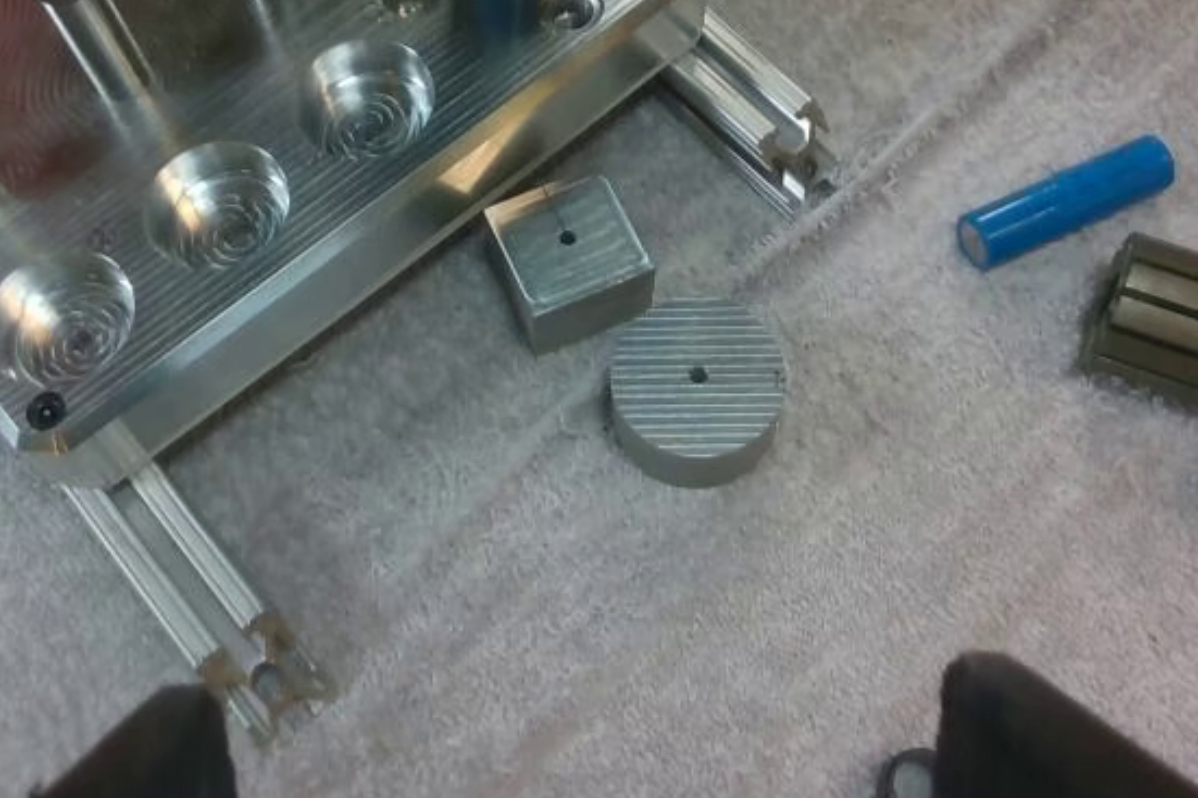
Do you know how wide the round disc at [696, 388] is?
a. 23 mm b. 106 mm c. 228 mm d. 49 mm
d.
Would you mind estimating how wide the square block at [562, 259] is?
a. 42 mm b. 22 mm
a.
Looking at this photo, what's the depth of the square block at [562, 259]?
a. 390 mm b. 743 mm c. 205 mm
a.
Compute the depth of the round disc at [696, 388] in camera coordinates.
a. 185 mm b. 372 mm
b.
